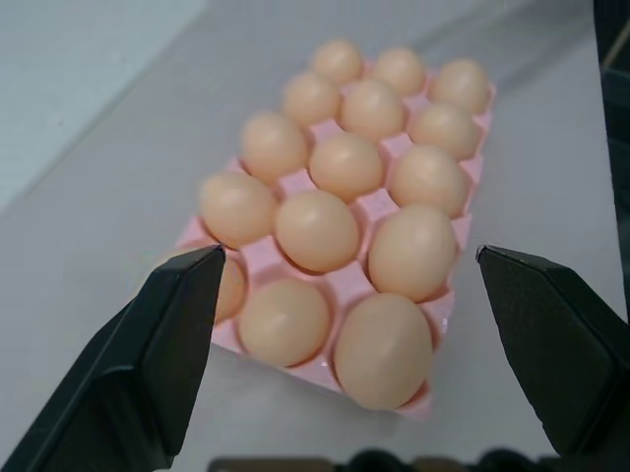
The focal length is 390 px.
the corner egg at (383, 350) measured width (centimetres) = 3.8
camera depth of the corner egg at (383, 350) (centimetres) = 14.2
